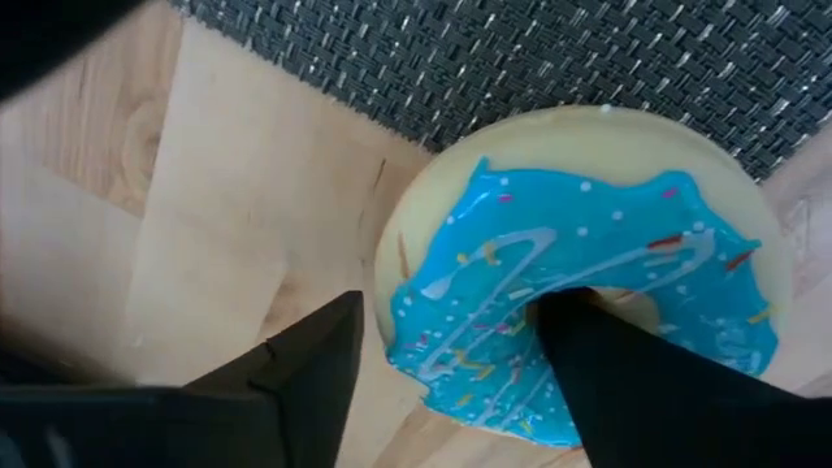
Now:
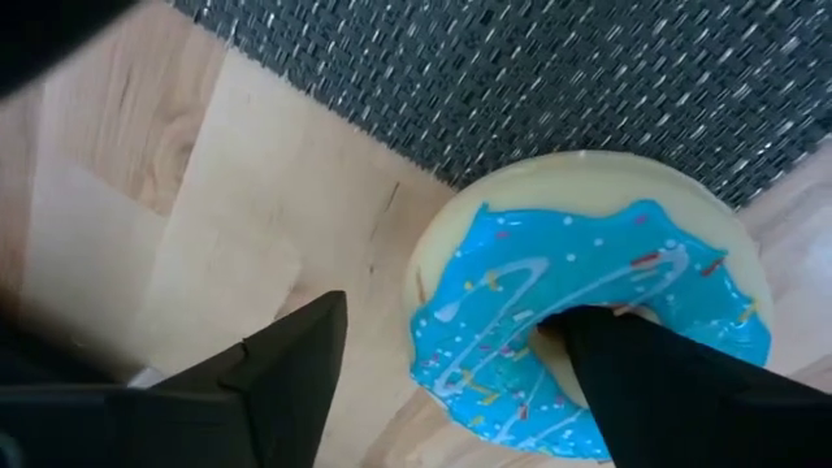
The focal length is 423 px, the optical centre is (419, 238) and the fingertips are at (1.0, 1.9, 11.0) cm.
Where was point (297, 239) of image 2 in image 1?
[279, 233]
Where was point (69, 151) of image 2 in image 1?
[32, 152]
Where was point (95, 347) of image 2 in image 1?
[82, 366]
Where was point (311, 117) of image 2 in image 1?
[282, 91]
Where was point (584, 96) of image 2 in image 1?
[588, 39]
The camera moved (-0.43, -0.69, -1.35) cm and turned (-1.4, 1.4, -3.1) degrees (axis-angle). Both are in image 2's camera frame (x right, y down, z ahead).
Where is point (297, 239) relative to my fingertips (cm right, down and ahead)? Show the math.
Same point in image 1: (279, 233)
Lens distortion: small
With the camera's turn undone = (279, 233) rotated by (1.4, -1.4, 3.1) degrees = (268, 215)
Shift in x = 268 - 297 = -29 px
Pixels from centre = 268 - 419 = -151 px
Depth = (focal length · move right - pixels from centre · move ahead) / shift = (423 · (-0.43) - (-151) · (-1.35)) / (-29) = (-181.89 - 203.85) / (-29) = -385.74 / (-29) = 13.3 cm
Right of the camera = (x - centre x) · depth / focal length = (297 - 419) · 13.3 / 423 = -3.8 cm
Down from the camera = (y - centre y) · depth / focal length = (239 - 238) · 13.3 / 423 = 0.0 cm
Offset = (right, down, depth) - fingertips = (-3.8, 0.0, 13.3) - (1.0, 1.9, 11.0) = (-4.8, -1.9, 2.3) cm
Between the fingers? no
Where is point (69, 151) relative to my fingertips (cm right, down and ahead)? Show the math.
Same point in image 1: (32, 152)
Lens distortion: small
With the camera's turn undone = (32, 152) rotated by (1.4, -1.4, 3.1) degrees = (16, 117)
Shift in x = 16 - 69 = -53 px
Pixels from centre = 16 - 419 = -403 px
Depth = (focal length · move right - pixels from centre · move ahead) / shift = (423 · (-0.43) - (-403) · (-1.35)) / (-53) = (-181.89 - 544.05) / (-53) = -725.94 / (-53) = 13.7 cm
Right of the camera ≈ -11.5 cm
Down from the camera ≈ -2.9 cm
Offset = (right, down, depth) - fingertips = (-11.5, -2.9, 13.7) - (1.0, 1.9, 11.0) = (-12.5, -4.8, 2.7) cm
Between the fingers? no
